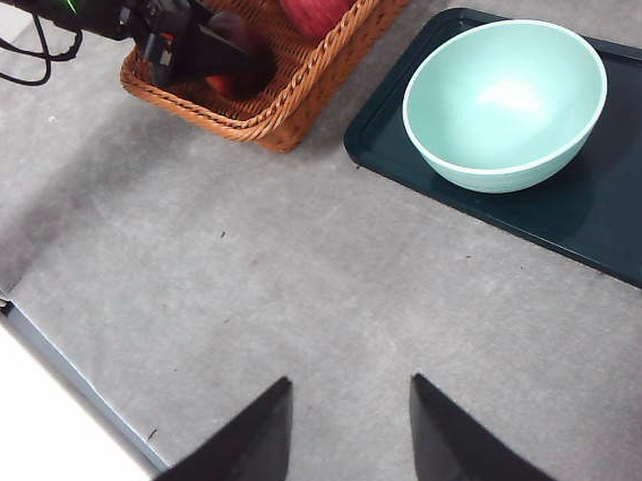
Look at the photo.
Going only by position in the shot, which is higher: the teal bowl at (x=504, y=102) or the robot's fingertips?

The teal bowl at (x=504, y=102).

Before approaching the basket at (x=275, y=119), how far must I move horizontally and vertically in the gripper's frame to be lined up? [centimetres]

Left: 5.2 centimetres, up: 4.1 centimetres.

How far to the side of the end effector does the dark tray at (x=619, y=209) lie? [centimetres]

Right: 16.8 centimetres.

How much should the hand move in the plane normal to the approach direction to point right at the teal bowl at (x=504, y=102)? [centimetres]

Right: 11.3 centimetres, up: 5.1 centimetres.

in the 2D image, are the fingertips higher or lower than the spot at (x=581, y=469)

Higher.

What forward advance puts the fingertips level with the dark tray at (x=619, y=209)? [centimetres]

Roughly 20.6 centimetres.

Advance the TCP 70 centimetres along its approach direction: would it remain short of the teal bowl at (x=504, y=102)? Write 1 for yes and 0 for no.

0

